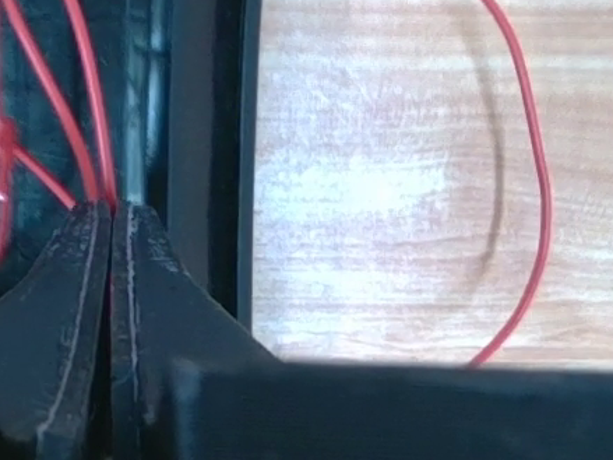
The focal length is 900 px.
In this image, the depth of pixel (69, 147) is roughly 19.0 cm.
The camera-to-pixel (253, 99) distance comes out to 16.8 cm.
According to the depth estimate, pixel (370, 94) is 20.5 cm from the camera.
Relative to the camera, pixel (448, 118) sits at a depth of 20.9 cm.
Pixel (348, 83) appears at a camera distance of 20.3 cm.
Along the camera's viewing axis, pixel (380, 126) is 20.7 cm out.
